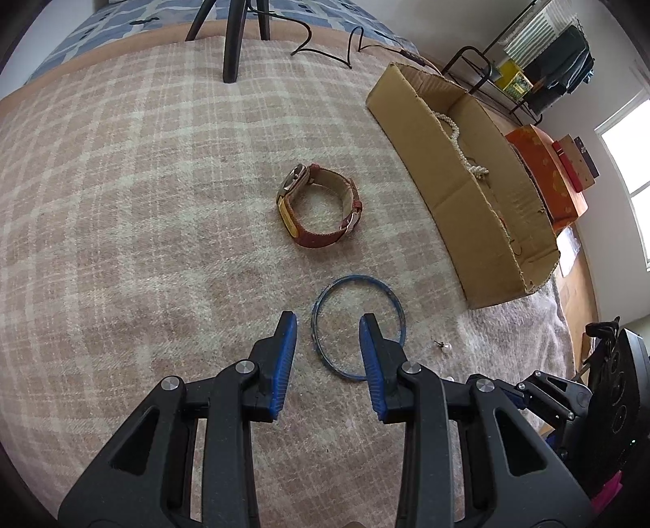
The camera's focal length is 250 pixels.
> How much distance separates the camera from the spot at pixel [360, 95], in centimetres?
Around 25.7 cm
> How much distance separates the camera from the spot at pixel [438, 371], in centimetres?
Around 17.0 cm
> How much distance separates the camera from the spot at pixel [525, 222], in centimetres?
Around 25.4 cm
